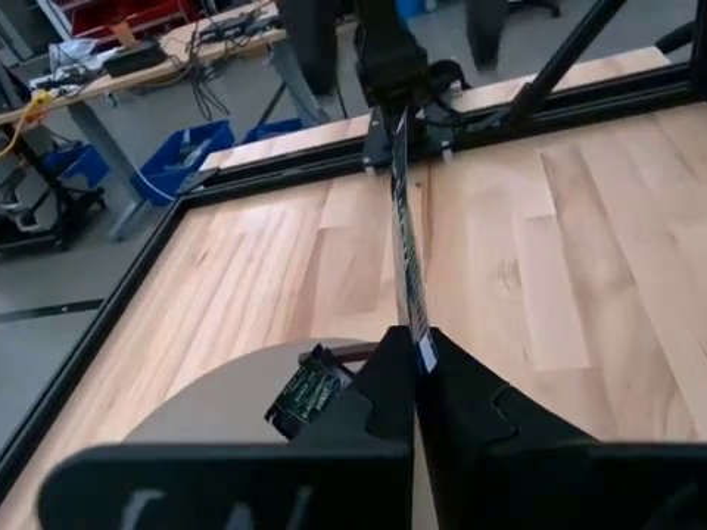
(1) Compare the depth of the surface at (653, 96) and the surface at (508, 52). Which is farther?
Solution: the surface at (508, 52)
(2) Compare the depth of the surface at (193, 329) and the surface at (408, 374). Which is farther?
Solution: the surface at (193, 329)
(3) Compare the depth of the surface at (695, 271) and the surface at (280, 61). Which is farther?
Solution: the surface at (280, 61)
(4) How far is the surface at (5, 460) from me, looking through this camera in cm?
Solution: 46.1 cm
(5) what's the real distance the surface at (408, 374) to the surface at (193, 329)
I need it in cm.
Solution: 49.8 cm
